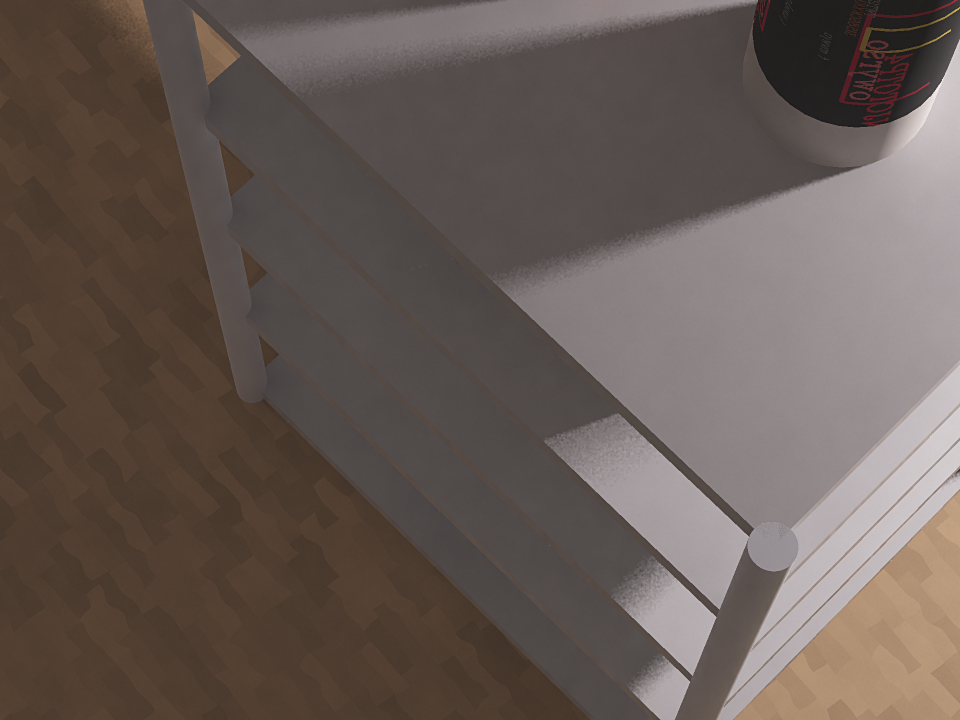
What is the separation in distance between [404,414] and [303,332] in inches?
2.80

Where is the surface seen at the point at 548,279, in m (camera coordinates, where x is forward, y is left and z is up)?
(1.065, -0.026, 0.031)

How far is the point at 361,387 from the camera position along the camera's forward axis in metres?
1.476

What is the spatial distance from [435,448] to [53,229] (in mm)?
328

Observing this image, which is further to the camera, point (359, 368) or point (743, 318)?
point (359, 368)

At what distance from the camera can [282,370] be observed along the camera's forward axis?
162.1 centimetres

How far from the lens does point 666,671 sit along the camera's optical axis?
143.0 centimetres

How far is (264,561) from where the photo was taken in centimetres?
159.9

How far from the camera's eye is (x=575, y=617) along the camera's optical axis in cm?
143.8

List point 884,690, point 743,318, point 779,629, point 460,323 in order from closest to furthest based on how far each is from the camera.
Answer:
point 743,318 → point 460,323 → point 779,629 → point 884,690

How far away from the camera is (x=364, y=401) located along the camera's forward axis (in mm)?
1474

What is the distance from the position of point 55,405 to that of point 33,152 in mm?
162

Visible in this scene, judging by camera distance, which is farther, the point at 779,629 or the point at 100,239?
the point at 100,239

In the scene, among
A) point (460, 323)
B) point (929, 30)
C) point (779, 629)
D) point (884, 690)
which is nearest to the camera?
point (929, 30)

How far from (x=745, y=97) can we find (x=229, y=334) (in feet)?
1.623

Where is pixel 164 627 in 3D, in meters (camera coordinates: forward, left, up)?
(1.586, 0.180, -0.153)

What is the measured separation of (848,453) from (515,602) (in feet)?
1.827

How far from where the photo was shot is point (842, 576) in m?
1.447

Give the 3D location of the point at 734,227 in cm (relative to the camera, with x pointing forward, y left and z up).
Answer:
(107.3, -9.8, 5.1)

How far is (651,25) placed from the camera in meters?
1.099

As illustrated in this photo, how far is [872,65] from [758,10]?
0.063 metres

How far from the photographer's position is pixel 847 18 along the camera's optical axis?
960mm

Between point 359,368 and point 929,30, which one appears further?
point 359,368
